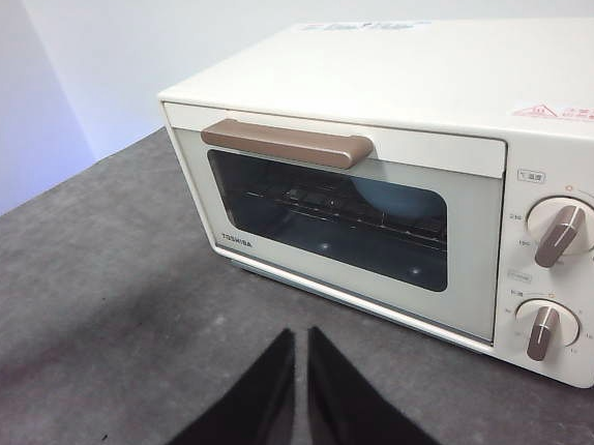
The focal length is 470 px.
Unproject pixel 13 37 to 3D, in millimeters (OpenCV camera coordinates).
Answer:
(-555, -363, 926)

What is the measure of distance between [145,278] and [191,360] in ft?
0.486

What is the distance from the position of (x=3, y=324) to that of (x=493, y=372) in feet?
1.613

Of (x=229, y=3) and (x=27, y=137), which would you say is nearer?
(x=229, y=3)

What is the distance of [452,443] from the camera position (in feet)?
1.036

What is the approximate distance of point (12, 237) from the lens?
0.666 metres

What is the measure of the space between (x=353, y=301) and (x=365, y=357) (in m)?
0.048

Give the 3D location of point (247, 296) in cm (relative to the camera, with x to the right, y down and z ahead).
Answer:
(-5.0, 7.5, 47.3)

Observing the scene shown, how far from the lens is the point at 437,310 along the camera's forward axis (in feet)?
1.142

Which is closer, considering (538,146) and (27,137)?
(538,146)

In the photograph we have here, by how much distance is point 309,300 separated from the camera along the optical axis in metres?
0.452

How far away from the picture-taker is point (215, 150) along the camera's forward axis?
0.409 m

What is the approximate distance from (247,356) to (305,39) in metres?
0.311

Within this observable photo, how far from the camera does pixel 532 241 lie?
263mm

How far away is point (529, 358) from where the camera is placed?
0.314 metres

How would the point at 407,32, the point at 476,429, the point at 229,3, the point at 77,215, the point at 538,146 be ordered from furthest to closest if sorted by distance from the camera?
the point at 229,3 > the point at 77,215 > the point at 407,32 > the point at 476,429 > the point at 538,146

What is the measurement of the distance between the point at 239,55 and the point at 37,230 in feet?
1.358

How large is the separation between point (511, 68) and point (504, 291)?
143 mm

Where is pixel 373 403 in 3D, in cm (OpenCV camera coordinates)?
(1.4, 3.2, 8.3)

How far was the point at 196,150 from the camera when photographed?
419mm

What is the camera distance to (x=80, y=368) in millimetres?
433

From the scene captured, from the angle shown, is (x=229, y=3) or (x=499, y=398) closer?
(x=499, y=398)

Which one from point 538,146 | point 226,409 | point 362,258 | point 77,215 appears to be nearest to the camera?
point 226,409
